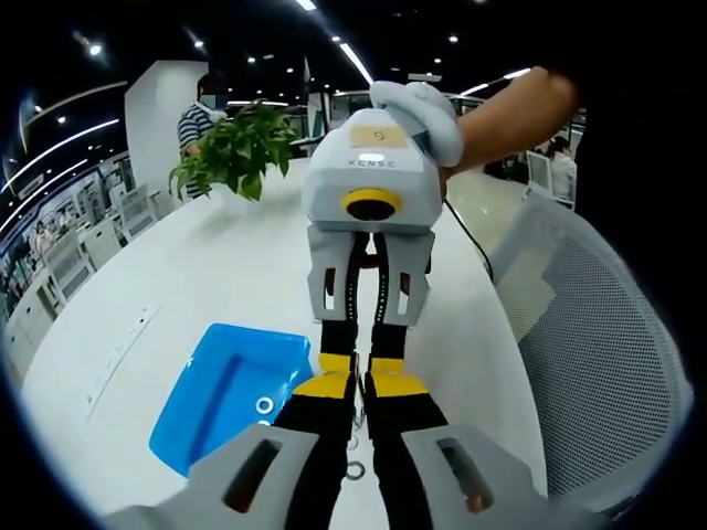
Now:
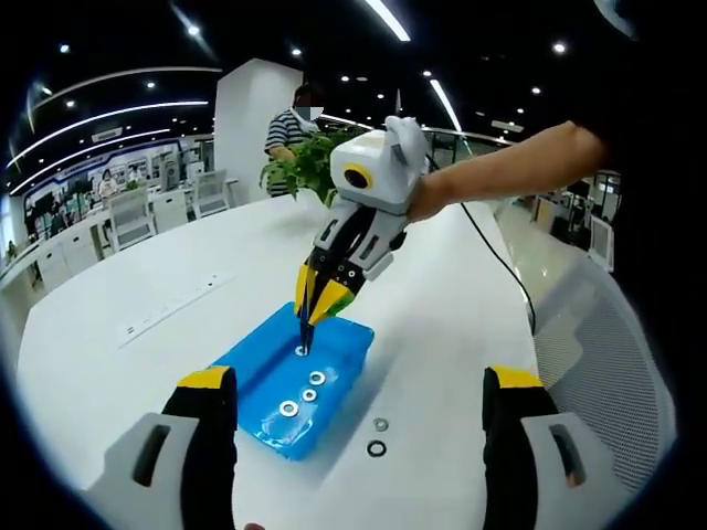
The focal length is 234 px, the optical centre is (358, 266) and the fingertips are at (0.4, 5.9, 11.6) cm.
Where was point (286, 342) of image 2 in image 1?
[224, 369]
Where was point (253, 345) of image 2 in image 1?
[193, 382]
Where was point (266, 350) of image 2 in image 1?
[208, 384]
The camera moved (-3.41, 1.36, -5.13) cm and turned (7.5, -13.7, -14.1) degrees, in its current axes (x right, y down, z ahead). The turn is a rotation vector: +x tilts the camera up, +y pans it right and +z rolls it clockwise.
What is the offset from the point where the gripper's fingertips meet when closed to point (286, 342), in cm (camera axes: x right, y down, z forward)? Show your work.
Same point in image 1: (224, 369)
Lens distortion: too large to triangulate
Depth ~ 28.8 cm
Right of the camera ~ -9.5 cm
Down from the camera ~ 10.2 cm
Offset = (right, down, depth) - fingertips = (-9.5, 10.2, 28.8) - (0.4, 5.9, 11.6) = (-9.9, 4.3, 17.2) cm
Between the fingers? no
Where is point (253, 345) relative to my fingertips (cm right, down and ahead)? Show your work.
Same point in image 1: (193, 382)
Lens distortion: too large to triangulate
Depth ~ 23.7 cm
Right of the camera ~ -12.0 cm
Down from the camera ~ 9.0 cm
Offset = (right, down, depth) - fingertips = (-12.0, 9.0, 23.7) - (0.4, 5.9, 11.6) = (-12.4, 3.1, 12.1) cm
Between the fingers? no
